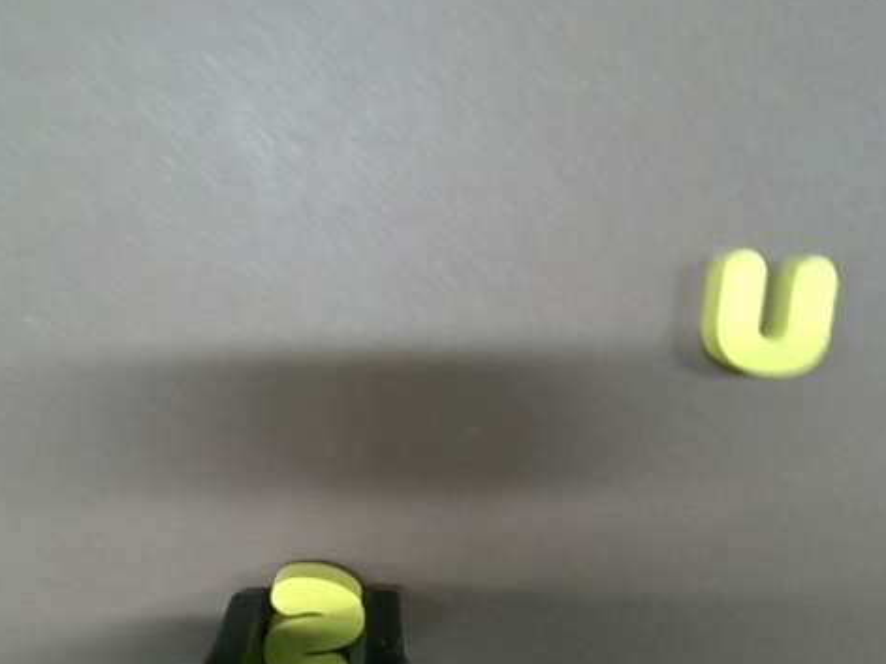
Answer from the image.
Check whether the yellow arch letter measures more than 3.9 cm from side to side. No
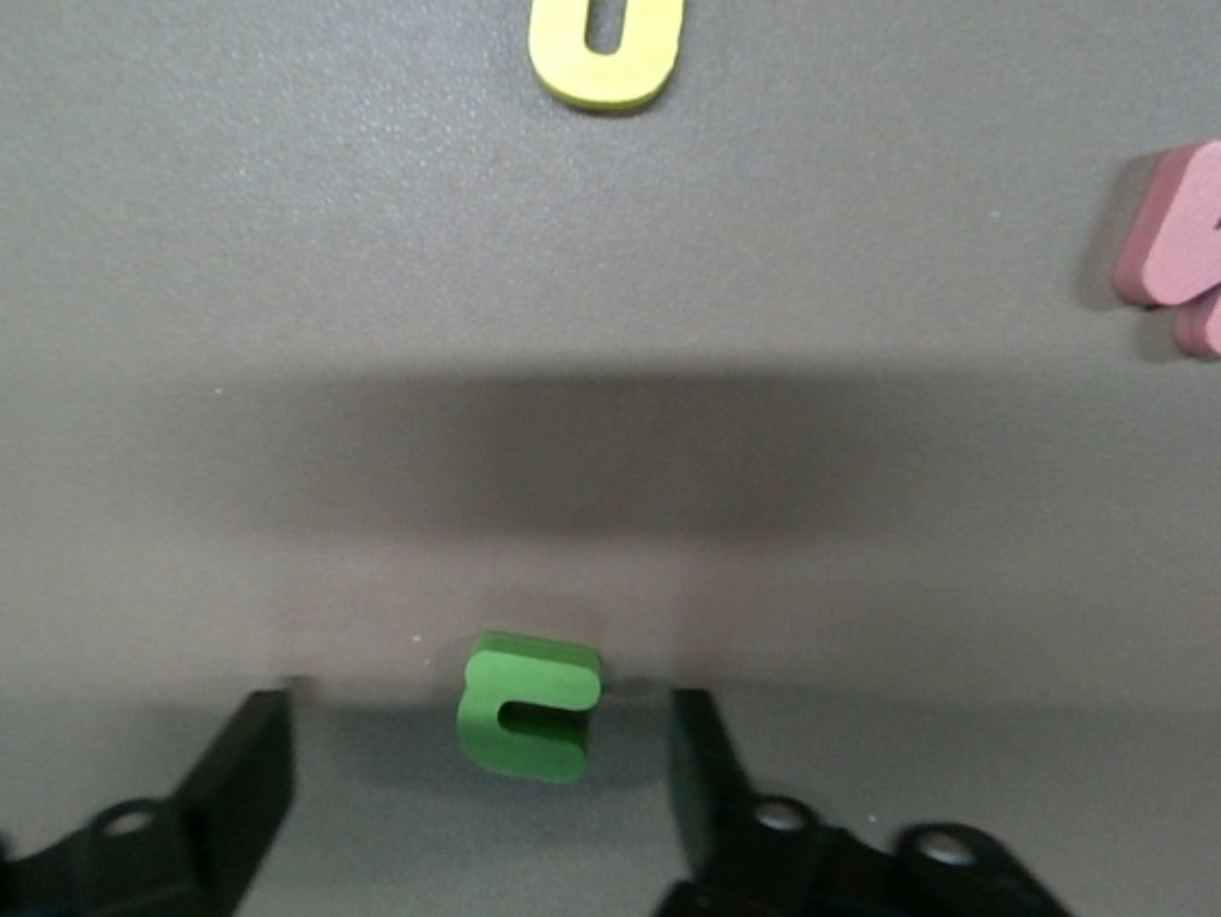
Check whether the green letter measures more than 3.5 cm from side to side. No
